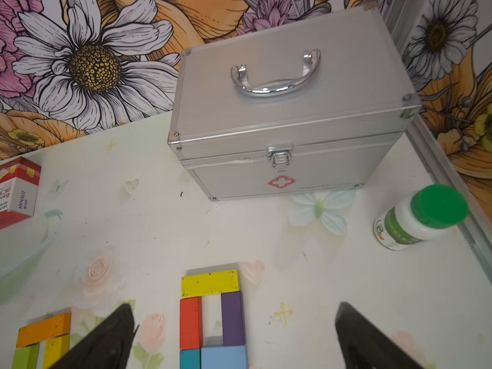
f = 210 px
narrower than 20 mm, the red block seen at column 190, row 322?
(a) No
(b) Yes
a
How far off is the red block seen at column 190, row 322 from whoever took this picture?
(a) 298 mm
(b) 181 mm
a
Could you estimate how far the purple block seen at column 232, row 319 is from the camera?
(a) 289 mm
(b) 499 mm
a
